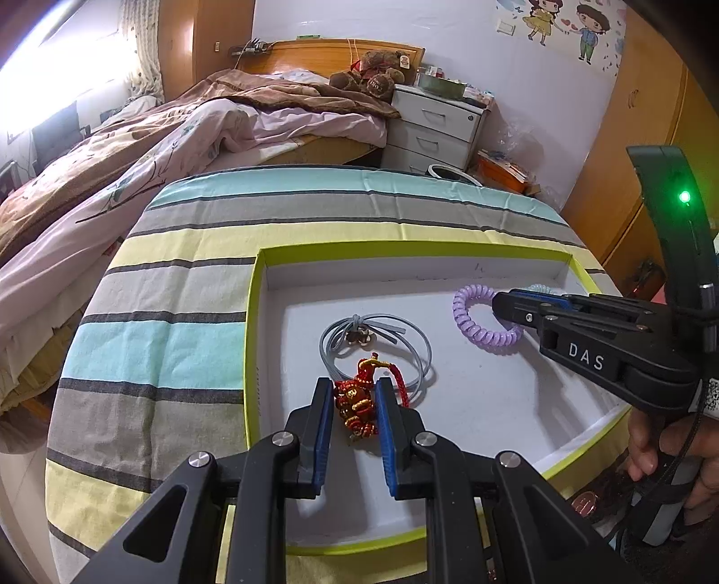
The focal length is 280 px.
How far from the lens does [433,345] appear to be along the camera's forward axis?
0.160 metres

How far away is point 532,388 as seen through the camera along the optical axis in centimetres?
14.8

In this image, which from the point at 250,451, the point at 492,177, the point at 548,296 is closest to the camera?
the point at 250,451

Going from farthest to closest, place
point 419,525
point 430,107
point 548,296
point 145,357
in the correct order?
point 430,107, point 548,296, point 145,357, point 419,525

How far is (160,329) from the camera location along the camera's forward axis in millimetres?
139

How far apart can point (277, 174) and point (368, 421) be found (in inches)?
10.75

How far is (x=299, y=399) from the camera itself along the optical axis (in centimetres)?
13.0

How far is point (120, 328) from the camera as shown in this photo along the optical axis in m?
0.132

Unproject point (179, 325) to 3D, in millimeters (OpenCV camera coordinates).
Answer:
(-109, 6, 144)

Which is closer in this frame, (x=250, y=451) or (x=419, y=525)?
(x=250, y=451)

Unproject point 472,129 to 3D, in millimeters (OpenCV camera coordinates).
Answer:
(476, -762, 873)

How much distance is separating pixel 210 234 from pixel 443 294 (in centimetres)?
19.1

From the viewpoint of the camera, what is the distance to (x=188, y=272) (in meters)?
0.172

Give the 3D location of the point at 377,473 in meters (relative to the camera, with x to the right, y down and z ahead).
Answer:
(0.009, 0.073, 0.112)

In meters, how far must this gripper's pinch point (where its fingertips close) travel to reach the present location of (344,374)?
0.011

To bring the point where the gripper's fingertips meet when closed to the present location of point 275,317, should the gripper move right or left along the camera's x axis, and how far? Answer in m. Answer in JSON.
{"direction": "left", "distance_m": 0.047}

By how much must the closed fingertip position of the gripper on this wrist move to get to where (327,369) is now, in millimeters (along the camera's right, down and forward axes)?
(-15, -7, 9)

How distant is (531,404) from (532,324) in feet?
0.166

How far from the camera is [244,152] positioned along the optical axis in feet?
1.966

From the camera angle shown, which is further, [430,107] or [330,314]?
[430,107]

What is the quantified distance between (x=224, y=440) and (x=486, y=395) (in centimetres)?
14.2

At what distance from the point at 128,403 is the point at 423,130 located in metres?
1.284

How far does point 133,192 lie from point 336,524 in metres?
0.556

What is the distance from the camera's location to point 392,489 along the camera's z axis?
66 mm

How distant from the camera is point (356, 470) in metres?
0.112

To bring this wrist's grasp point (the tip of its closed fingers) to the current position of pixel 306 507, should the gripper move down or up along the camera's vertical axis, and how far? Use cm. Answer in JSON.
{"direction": "down", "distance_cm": 4.9}

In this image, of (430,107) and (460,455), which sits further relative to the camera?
(430,107)
